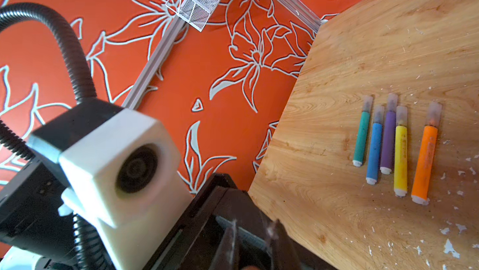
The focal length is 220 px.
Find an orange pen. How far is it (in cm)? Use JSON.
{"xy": [430, 136], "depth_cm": 29.7}
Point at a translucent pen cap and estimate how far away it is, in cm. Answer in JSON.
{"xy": [434, 113], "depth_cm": 30.9}
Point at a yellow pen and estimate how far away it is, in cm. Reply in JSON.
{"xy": [401, 110], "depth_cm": 35.6}
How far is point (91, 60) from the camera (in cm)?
59.2
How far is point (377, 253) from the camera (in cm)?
29.4
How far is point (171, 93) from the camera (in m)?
0.66
